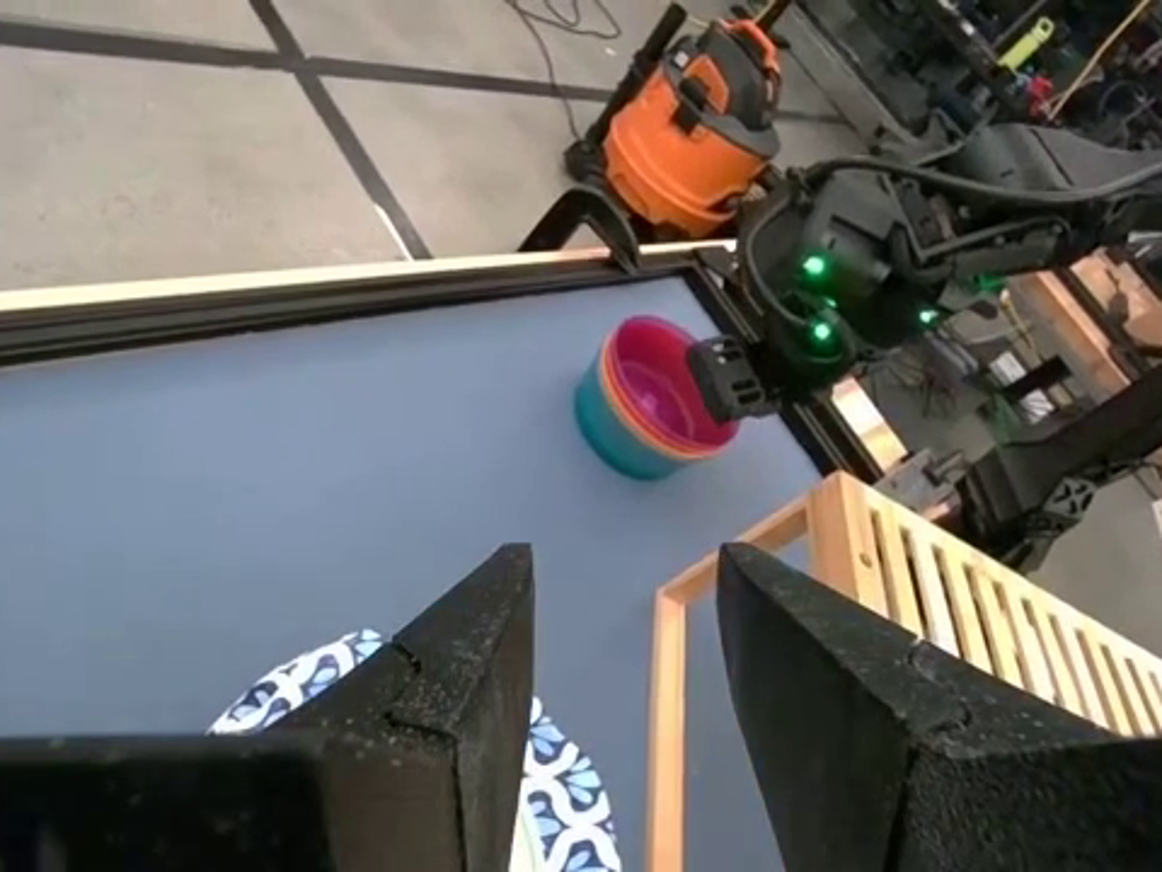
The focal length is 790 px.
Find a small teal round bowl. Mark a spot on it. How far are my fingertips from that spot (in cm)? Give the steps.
Where the fingertips would meet: pixel (629, 582), depth ≈ 11.0 cm
Small teal round bowl: pixel (623, 449), depth ≈ 57.5 cm
Ahead = object depth - fingertip depth = 57.5 - 11.0 = 46.5 cm
Right of the fingertips ≈ 3.9 cm
Down from the fingertips ≈ -1.6 cm
Total distance = √(ahead² + right² + down²) = √(46.5² + 3.9² + (-1.6)²) = 46.7 cm
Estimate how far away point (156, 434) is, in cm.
41.5
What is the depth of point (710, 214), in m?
2.609
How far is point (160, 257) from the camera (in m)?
1.535
